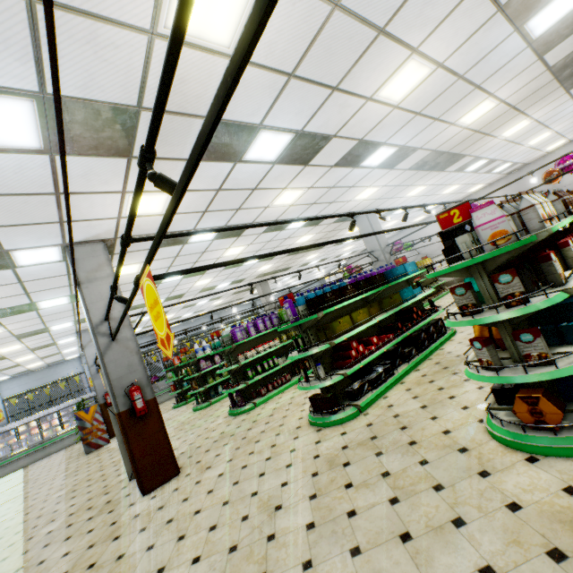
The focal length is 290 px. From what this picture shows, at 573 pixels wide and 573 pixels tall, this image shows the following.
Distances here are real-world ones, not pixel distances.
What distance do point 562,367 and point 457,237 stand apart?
151 cm

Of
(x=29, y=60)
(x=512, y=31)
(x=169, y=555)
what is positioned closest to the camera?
(x=29, y=60)

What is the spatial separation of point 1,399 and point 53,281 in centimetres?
1769

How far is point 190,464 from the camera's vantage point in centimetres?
591

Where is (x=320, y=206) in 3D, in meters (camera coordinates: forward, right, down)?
(9.26, 1.11, -2.59)

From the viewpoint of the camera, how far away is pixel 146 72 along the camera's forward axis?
3.04 metres

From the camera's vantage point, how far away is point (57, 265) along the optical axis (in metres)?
6.38

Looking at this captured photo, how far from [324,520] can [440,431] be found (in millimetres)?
1829

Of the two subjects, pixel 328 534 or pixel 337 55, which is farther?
pixel 337 55

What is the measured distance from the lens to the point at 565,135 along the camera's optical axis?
12500mm

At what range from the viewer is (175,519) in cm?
404

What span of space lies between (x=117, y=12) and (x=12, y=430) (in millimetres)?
23878

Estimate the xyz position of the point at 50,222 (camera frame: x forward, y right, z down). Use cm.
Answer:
(484, -398, -108)

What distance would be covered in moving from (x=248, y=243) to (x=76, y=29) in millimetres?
7660

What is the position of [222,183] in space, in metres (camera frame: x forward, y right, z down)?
(5.69, -1.27, -2.05)

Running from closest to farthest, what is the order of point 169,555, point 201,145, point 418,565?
1. point 201,145
2. point 418,565
3. point 169,555

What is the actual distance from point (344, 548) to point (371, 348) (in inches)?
145

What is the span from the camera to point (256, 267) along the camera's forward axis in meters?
14.4

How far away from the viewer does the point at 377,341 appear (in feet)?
19.7

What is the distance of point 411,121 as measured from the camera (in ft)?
20.3

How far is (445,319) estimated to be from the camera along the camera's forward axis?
3.64 meters

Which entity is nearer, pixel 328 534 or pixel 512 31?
pixel 328 534

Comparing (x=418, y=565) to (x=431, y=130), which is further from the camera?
(x=431, y=130)
